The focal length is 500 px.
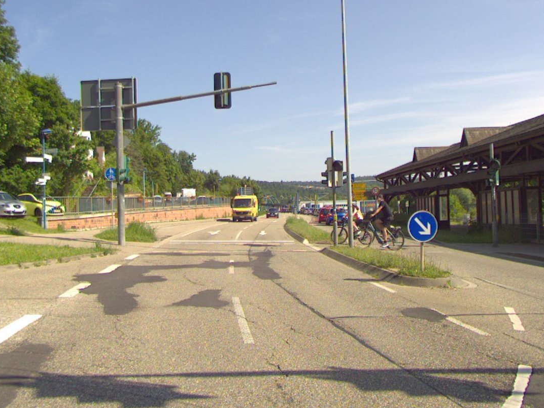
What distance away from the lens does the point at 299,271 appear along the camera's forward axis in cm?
1167

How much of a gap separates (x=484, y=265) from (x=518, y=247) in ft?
20.5

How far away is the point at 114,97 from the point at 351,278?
41.1ft

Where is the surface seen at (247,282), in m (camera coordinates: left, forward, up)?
(0.51, 9.94, -1.49)

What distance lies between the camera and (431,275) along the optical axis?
9997 millimetres

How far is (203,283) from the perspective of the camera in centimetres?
974

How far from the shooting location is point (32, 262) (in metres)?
12.3

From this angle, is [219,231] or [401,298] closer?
[401,298]

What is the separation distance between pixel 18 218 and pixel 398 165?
28.9 m

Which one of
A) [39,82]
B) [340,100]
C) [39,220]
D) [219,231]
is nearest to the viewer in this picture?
[340,100]

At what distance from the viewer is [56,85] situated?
155 ft

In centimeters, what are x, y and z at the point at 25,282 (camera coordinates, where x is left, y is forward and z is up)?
(483, 938, -148)

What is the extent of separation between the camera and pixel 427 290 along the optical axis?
9.37m

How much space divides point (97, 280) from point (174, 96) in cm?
1046

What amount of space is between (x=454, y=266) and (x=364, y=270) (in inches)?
104

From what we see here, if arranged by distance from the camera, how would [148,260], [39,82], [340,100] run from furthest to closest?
[39,82] → [340,100] → [148,260]

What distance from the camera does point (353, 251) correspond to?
14.1 meters

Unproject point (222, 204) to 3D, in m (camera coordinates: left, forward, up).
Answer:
(6.99, 67.97, -0.09)

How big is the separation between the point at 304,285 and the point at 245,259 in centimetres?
461

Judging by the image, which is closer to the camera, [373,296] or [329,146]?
[373,296]

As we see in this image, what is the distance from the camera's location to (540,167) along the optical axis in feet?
73.6

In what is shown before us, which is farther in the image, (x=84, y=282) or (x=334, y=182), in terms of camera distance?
(x=334, y=182)

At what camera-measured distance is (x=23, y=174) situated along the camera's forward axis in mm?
44781
